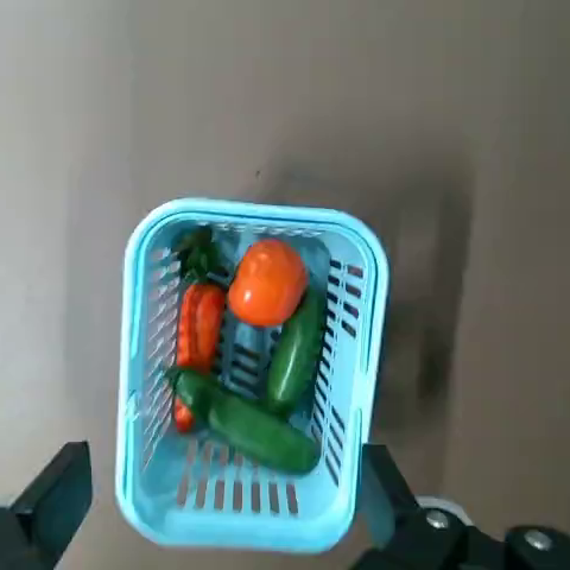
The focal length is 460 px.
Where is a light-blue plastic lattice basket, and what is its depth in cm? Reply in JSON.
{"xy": [141, 392], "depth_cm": 37.6}
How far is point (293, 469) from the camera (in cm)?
44.9
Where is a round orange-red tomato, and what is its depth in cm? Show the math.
Position in the image: (267, 282)
Opposite edges: (249, 323), (288, 246)
Span in the image = √((288 - 249)² + (323 - 246)²) = 86 px
Physical span ≈ 8.2 cm
Distance from the camera = focal length · physical span / span in the image = 460 · 8.2 / 86 = 43.9 cm
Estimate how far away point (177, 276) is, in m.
0.472
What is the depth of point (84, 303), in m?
0.501
